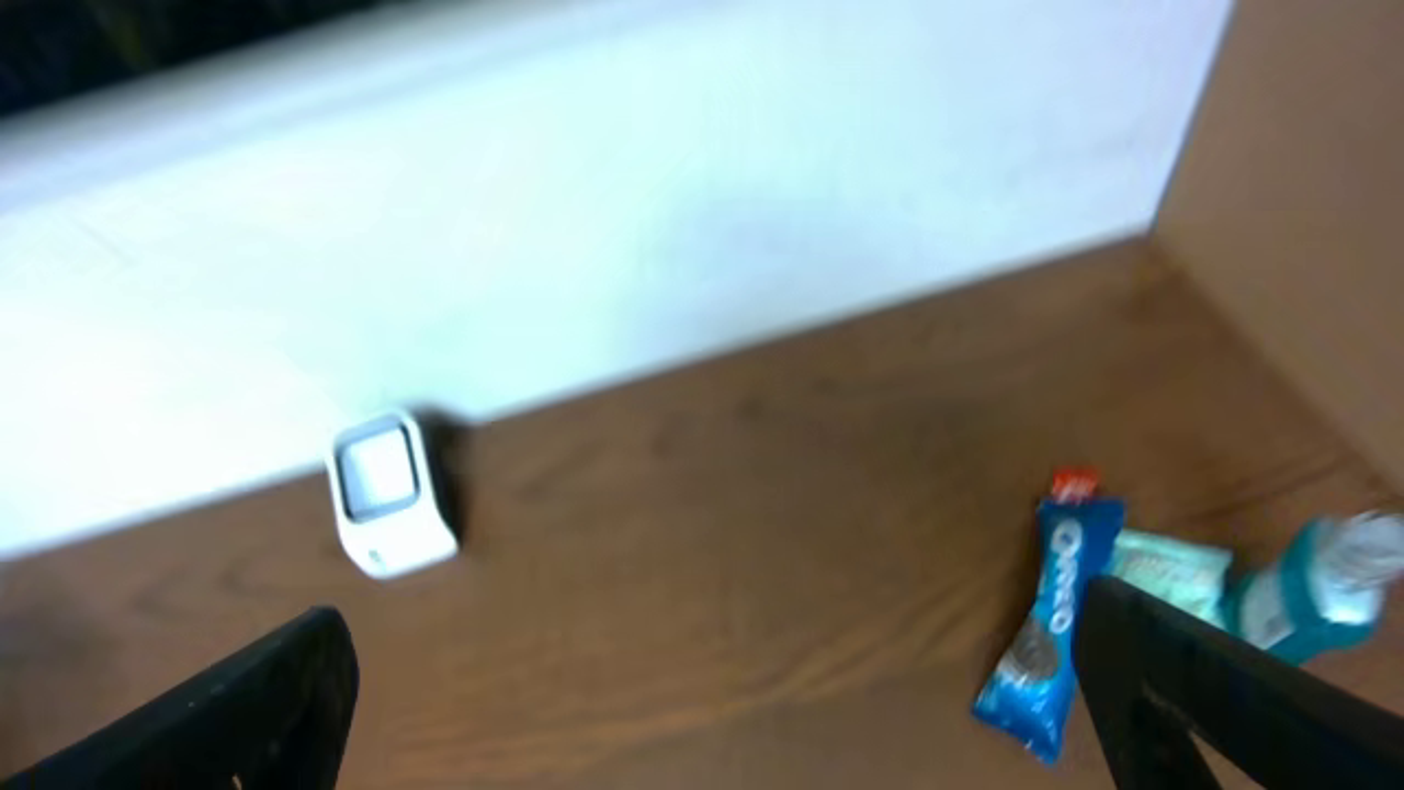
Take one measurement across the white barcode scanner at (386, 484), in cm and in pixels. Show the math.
True size ≈ 14.1 cm
Opposite edges: (366, 422), (415, 568)
Size in the image = √((415 − 366)² + (568 − 422)²) = 154 px
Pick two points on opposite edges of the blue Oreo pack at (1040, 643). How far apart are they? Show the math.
True size ≈ 18.9 cm
Opposite edges: (1015, 735), (1079, 502)
Size in the image = √((1079 − 1015)² + (735 − 502)²) = 242 px
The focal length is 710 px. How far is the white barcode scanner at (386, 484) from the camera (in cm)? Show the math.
Distance = focal length × true size ÷ size in the image = 710 × 14.1 ÷ 154 = 65.0 cm
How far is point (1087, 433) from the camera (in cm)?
63.4
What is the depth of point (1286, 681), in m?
0.065
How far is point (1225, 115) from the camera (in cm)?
61.5
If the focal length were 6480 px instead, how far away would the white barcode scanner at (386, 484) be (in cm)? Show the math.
Distance = focal length × true size ÷ size in the image = 6480 × 14.1 ÷ 154 = 593.3 cm
